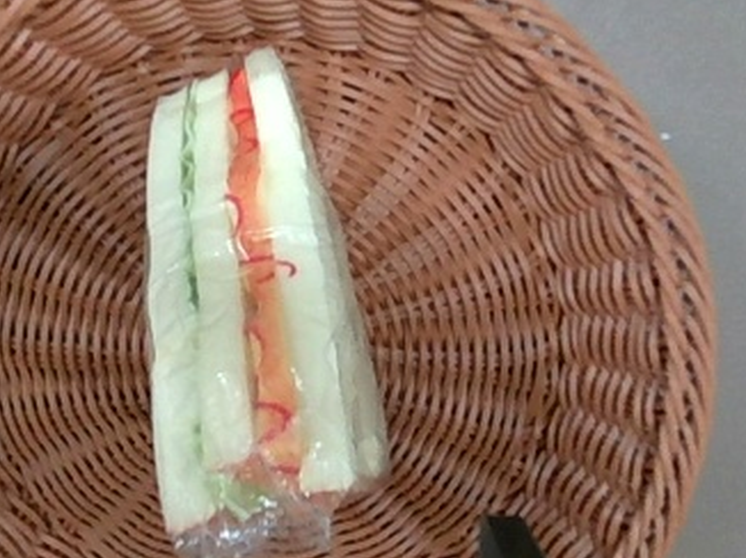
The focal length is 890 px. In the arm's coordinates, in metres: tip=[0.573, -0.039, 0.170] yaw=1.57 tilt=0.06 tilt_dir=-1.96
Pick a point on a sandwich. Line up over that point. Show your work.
Sandwich: at (245, 314)
Spot straight below the gripper: (248, 435)
Offset right in the picture ≈ -0.003 m
Offset up in the picture ≈ 0.025 m
Picture right, in the arm's axes = (cos(yaw), sin(yaw)) = (cos(1.57), sin(1.57)) = (0.001, 1.000)
Picture up, in the arm's axes = (-sin(yaw), cos(yaw)) = (-1.000, 0.001)
Move = offset right × picture right + offset up × picture up = -0.003 × (0.001, 1.000) + 0.025 × (-1.000, 0.001) = (-0.025, -0.003) m
New position = tip + move = (0.573, -0.039) + (-0.025, -0.003) = (0.548, -0.042) m
Distance to move = √((-0.025)² + (-0.003)²) = 0.025 m
Already lined up (within 0.02 m)? 0.025 ≥ 0.02, so no
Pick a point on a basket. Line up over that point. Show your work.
Basket: at (513, 140)
Spot straight below the gripper: (248, 435)
Offset right in the picture ≈ 0.081 m
Offset up in the picture ≈ 0.066 m
Picture right, in the arm's axes = (cos(yaw), sin(yaw)) = (cos(1.57), sin(1.57)) = (0.001, 1.000)
Picture up, in the arm's axes = (-sin(yaw), cos(yaw)) = (-1.000, 0.001)
Move = offset right × picture right + offset up × picture up = 0.081 × (0.001, 1.000) + 0.066 × (-1.000, 0.001) = (-0.066, 0.081) m
New position = tip + move = (0.573, -0.039) + (-0.066, 0.081) = (0.507, 0.042) m
Distance to move = √((-0.066)² + 0.081²) = 0.104 m
Already lined up (within 0.02 m)? 0.104 ≥ 0.02, so no
